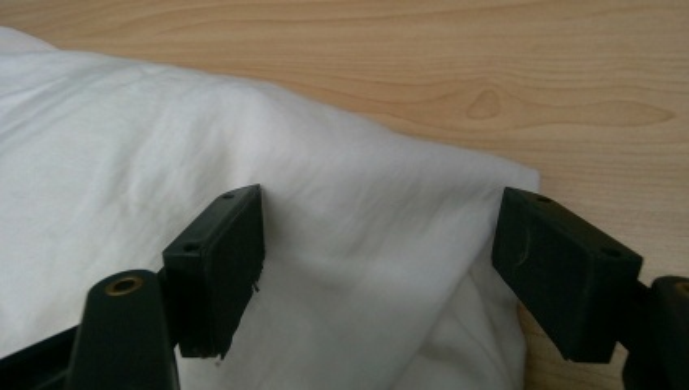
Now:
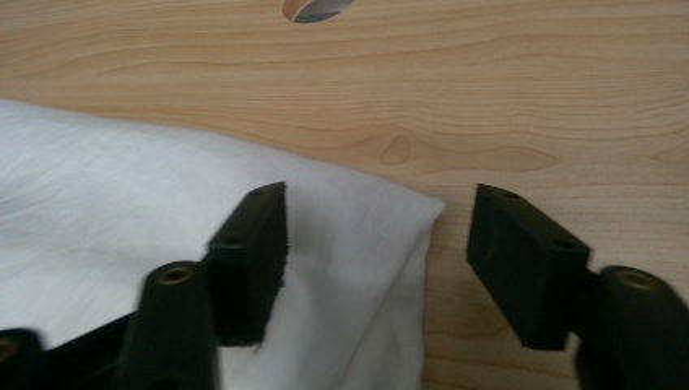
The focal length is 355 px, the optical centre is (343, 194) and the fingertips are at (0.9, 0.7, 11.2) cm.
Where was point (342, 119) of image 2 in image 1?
[422, 74]
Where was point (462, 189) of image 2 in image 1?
[562, 144]
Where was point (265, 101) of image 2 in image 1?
[338, 57]
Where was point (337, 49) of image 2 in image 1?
[413, 6]
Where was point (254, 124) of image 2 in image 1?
[327, 79]
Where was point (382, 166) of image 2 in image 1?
[469, 120]
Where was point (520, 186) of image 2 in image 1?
[629, 141]
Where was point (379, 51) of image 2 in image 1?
[460, 7]
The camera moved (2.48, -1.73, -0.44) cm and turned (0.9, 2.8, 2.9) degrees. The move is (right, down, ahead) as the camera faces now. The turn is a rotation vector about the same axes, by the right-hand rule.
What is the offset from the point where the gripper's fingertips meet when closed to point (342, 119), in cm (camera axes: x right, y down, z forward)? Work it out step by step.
Match in image 1: (422, 74)
Lens distortion: small
Without the rotation = (422, 74) rotated by (-0.9, -2.8, -2.9) degrees = (398, 78)
Disparity in x = 398 - 342 = 56 px
Pixels from centre = 398 - 343 = 55 px
Depth = (focal length * move right - pixels from centre * move ahead) / disparity = (355 * 2.48 - 55 * (-0.44)) / 56 = (880.4 - (-24.2)) / 56 = 904.6 / 56 = 16.2 cm
Right of the camera = (x - centre x) * depth / focal length = (342 - 343) * 16.2 / 355 = 0.0 cm
Down from the camera = (y - centre y) * depth / focal length = (119 - 194) * 16.2 / 355 = -3.4 cm
Offset = (right, down, depth) - fingertips = (0.0, -3.4, 16.2) - (0.9, 0.7, 11.2) = (-0.9, -4.1, 5.0) cm
Between the fingers? no
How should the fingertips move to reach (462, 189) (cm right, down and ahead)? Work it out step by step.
Match in image 1: (562, 144)
Lens distortion: small
Without the rotation = (562, 144) rotated by (-0.9, -2.8, -2.9) degrees = (536, 141)
Disparity in x = 536 - 462 = 74 px
Pixels from centre = 536 - 343 = 193 px
Depth = (focal length * move right - pixels from centre * move ahead) / disparity = (355 * 2.48 - 193 * (-0.44)) / 74 = (880.4 - (-84.92)) / 74 = 965.32 / 74 = 13.0 cm
Right of the camera = (x - centre x) * depth / focal length = (462 - 343) * 13.0 / 355 = 4.4 cm
Down from the camera = (y - centre y) * depth / focal length = (189 - 194) * 13.0 / 355 = -0.2 cm
Offset = (right, down, depth) - fingertips = (4.4, -0.2, 13.0) - (0.9, 0.7, 11.2) = (3.5, -0.9, 1.8) cm
Between the fingers? no
